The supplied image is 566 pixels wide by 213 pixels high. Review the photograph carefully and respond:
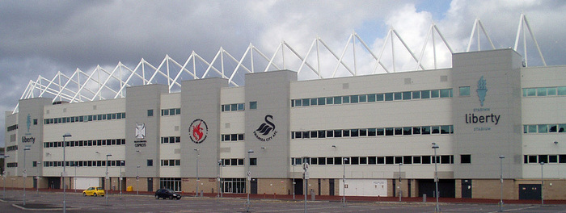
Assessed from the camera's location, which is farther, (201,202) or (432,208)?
(201,202)

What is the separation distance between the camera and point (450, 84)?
74.6 meters

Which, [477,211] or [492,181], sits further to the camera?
[492,181]

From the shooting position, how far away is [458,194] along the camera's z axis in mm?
73062

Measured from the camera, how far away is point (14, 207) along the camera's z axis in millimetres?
56188

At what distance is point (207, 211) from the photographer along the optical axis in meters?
50.2

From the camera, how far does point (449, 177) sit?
7412 centimetres

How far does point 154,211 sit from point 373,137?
3820 centimetres

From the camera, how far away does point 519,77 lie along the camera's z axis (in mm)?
71750

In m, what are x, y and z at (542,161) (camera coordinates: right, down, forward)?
(31.02, 6.63, 69.69)

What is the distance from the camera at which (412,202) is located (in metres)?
68.3

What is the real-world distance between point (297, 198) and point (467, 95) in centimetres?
2575

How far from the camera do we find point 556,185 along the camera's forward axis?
2714 inches

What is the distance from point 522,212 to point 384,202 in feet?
72.8

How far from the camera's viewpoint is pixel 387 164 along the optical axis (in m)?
78.5

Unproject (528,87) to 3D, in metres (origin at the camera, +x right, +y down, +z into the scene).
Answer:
(30.22, -2.34, 71.69)

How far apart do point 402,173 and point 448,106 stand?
35.2 ft

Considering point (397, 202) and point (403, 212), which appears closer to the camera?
point (403, 212)

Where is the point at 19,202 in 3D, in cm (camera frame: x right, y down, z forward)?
(-2982, 1091, 6575)

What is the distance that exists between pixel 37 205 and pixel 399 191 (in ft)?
142

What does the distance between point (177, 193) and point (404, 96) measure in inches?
1309
